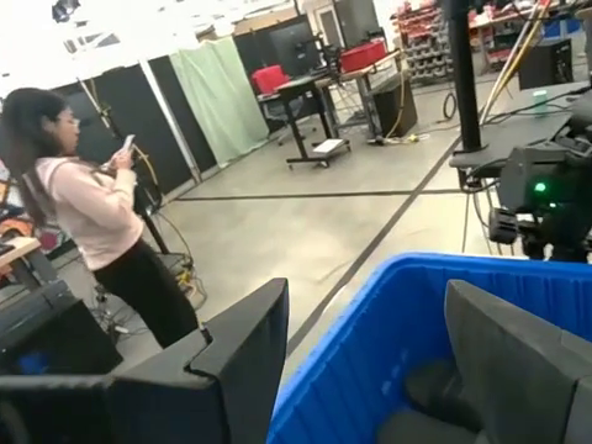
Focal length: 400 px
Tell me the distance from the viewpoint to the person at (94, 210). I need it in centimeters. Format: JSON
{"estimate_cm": 151}
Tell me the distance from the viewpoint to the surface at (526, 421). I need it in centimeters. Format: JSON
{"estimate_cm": 7}
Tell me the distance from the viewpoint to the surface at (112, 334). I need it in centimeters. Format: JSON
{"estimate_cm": 270}
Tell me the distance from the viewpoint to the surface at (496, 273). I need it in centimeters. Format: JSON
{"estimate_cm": 49}
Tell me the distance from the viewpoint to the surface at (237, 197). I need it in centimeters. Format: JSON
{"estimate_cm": 455}
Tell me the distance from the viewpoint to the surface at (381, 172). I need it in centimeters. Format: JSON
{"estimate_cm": 371}
